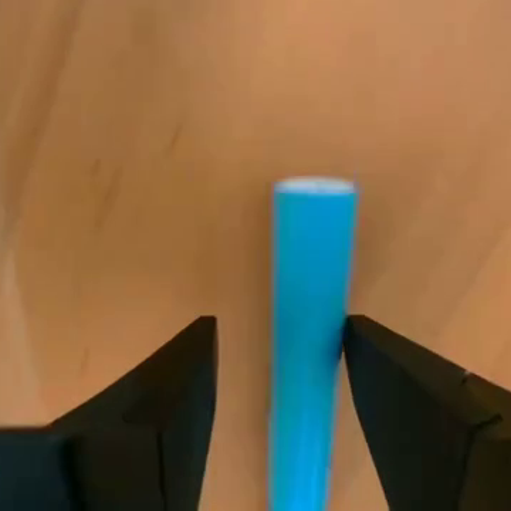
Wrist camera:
alignment move for the blue marker @ <314, 284>? -> Right by 0.2 inches, up by 0.6 inches
